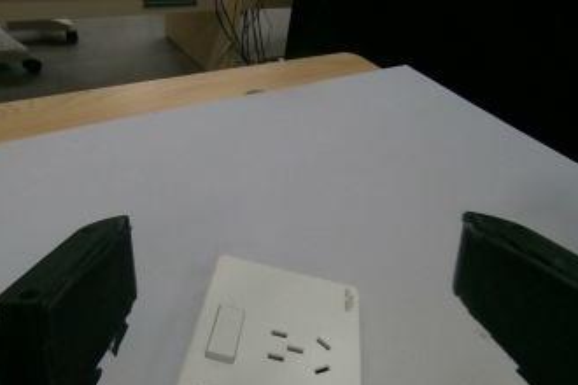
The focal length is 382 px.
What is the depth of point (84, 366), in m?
0.07
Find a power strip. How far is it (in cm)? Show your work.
Pixel: (269, 351)
Edge pixels: (193, 337), (357, 337)
Size in the image = 357 - 193 = 164 px
True size ≈ 8.6 cm
Depth = focal length * true size / size in the image = 382 * 8.6 / 164 = 20.0 cm
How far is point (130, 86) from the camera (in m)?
0.43
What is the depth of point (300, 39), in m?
1.31
